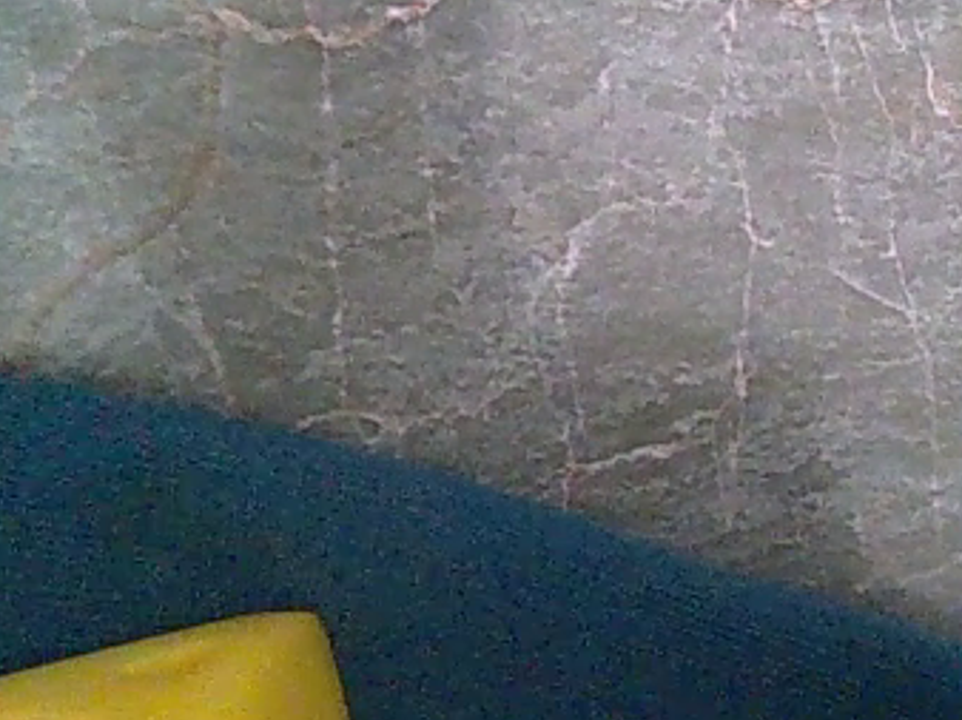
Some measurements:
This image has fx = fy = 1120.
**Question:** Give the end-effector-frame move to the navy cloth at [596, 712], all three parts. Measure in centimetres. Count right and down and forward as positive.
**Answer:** [-0.5, 0.9, -0.1]

